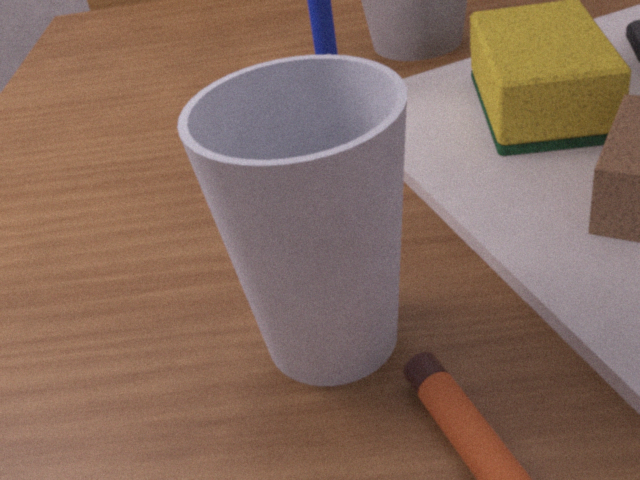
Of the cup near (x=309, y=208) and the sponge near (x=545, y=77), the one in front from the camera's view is the cup.
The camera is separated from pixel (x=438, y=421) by 0.25 metres.
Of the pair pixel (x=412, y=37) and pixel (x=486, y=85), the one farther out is pixel (x=412, y=37).
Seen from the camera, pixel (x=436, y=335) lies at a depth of 0.30 metres.
